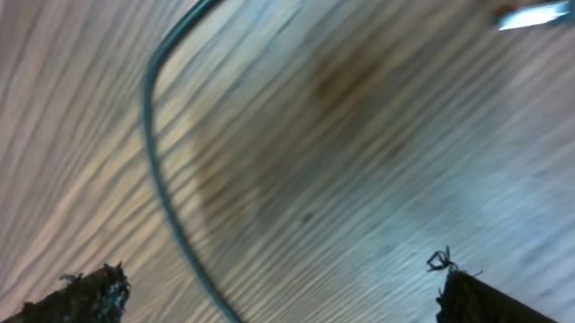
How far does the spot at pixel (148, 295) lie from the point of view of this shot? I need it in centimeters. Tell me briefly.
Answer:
The spot at pixel (148, 295) appears at a camera distance of 17.4 cm.
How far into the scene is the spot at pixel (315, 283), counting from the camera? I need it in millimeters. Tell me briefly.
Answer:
The spot at pixel (315, 283) appears at a camera distance of 154 mm.
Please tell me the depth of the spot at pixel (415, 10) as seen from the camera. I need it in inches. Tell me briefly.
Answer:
From the lens, the spot at pixel (415, 10) is about 4.3 in away.
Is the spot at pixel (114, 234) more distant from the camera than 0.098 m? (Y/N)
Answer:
Y.
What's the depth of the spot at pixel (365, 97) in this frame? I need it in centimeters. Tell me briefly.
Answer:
In this image, the depth of the spot at pixel (365, 97) is roughly 12.2 cm.
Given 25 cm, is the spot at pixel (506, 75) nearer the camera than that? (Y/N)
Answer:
Y.
